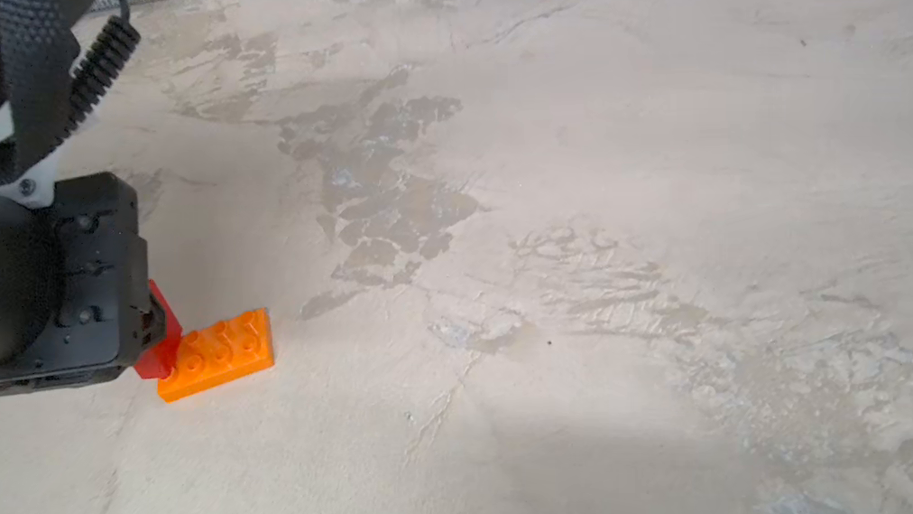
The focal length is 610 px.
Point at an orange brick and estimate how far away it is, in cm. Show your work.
Pixel: (222, 352)
Endpoints: (173, 369), (270, 336)
Apparent size = √((270 - 173)² + (369 - 336)²) = 102 px
Physical size ≈ 5.6 cm
Depth = focal length × physical size / apparent size = 610 × 5.6 / 102 = 33.5 cm
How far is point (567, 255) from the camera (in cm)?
31.7
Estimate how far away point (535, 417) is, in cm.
27.5
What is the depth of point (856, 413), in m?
0.241
